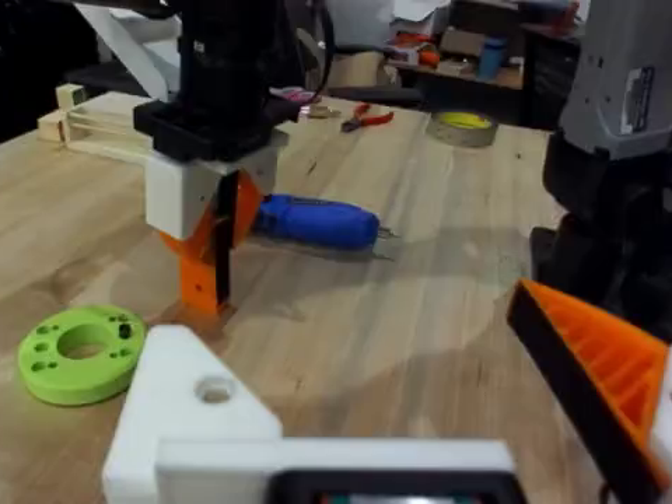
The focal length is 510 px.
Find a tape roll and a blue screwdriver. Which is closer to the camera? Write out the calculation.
Tape roll: at (461, 128), depth ≈ 79.4 cm
Blue screwdriver: at (321, 223), depth ≈ 50.5 cm
Compare the depths: 50.5 < 79.4
Closer: blue screwdriver
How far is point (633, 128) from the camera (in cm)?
36.8
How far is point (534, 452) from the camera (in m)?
0.333
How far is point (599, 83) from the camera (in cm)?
36.3
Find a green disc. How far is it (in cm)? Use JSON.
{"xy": [79, 350], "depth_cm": 38.3}
